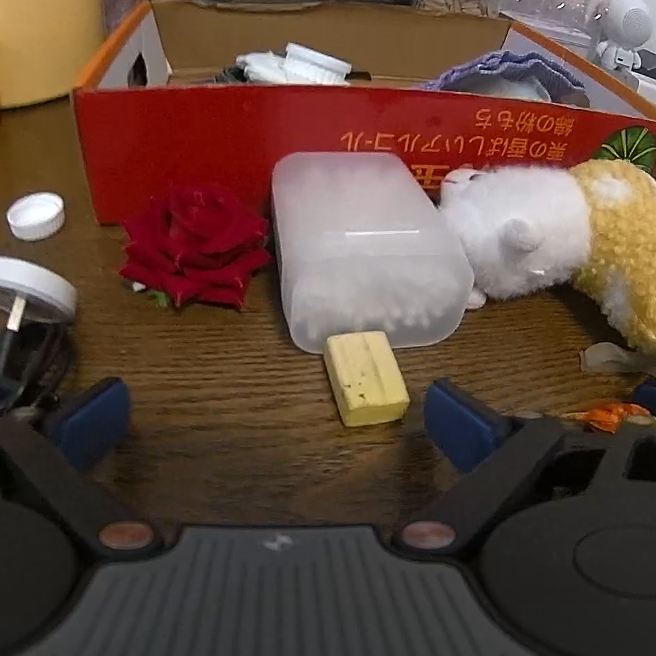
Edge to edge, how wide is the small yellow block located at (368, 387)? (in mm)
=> 23 mm.
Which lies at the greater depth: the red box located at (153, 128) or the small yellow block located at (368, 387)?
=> The red box.
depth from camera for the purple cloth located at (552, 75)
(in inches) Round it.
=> 10 in.
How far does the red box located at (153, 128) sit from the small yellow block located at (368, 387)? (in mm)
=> 137 mm.
